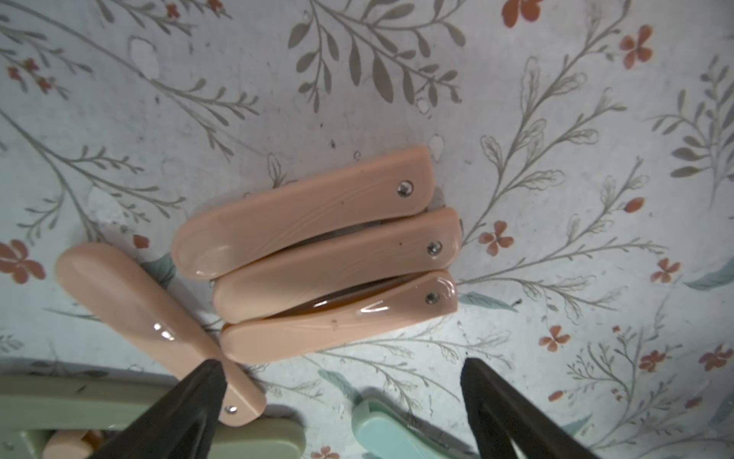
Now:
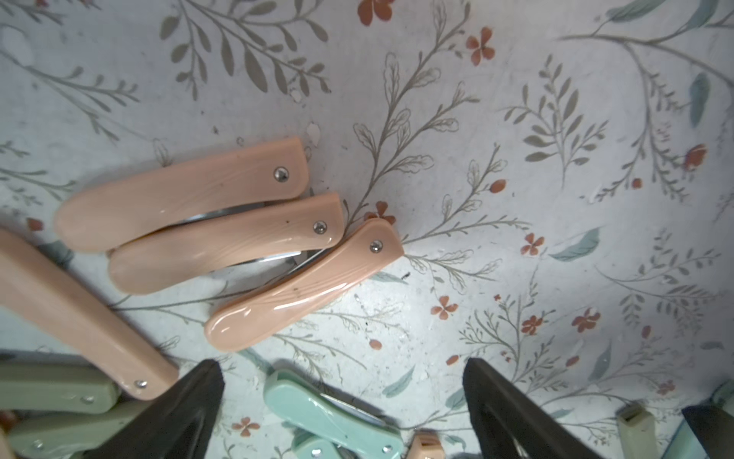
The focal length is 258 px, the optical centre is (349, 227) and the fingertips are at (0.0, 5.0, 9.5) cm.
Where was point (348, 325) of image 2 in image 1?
[447, 354]
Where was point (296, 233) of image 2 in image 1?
[408, 255]
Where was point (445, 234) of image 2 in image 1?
[566, 258]
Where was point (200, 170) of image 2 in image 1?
[320, 187]
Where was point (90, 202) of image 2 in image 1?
[207, 224]
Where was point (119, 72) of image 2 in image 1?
[241, 84]
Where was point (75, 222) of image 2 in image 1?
[190, 245]
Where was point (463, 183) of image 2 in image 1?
[595, 201]
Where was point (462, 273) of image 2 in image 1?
[580, 301]
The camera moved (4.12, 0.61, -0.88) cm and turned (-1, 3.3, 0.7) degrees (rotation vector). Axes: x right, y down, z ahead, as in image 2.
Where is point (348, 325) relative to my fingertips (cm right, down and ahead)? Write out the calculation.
Same point in image 1: (447, 354)
Lens distortion: small
Corrected for the turn = (447, 354) rotated by (1, -3.3, -0.7) degrees = (431, 345)
Parallax in x = 431 - 348 = 83 px
Pixels from centre = 431 - 349 = 82 px
Depth = (focal length * move right - pixels from centre * move ahead) / parallax = (258 * 4.12 - 82 * (-0.88)) / 83 = (1062.96 - (-72.16)) / 83 = 1135.12 / 83 = 13.7 cm
Right of the camera ≈ 0.0 cm
Down from the camera ≈ 4.9 cm
From the fingertips = (right, down, depth) - fingertips = (0.0, 4.9, 13.7) - (0.0, 5.0, 9.5) = (0.0, -0.1, 4.2) cm
Between the fingers? no
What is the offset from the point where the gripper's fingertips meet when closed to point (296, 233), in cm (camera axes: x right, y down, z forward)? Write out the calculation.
Same point in image 1: (408, 255)
Lens distortion: small
Corrected for the turn = (408, 255) rotated by (1, -3.3, -0.7) degrees = (393, 250)
Parallax in x = 393 - 296 = 97 px
Pixels from centre = 393 - 349 = 44 px
Depth = (focal length * move right - pixels from centre * move ahead) / parallax = (258 * 4.12 - 44 * (-0.88)) / 97 = (1062.96 - (-38.72)) / 97 = 1101.68 / 97 = 11.4 cm
Right of the camera = (x - centre x) * depth / focal length = (296 - 349) * 11.4 / 258 = -2.3 cm
Down from the camera = (y - centre y) * depth / focal length = (233 - 227) * 11.4 / 258 = 0.3 cm
From the fingertips = (right, down, depth) - fingertips = (-2.3, 0.3, 11.4) - (0.0, 5.0, 9.5) = (-2.3, -4.7, 1.9) cm
Between the fingers? no
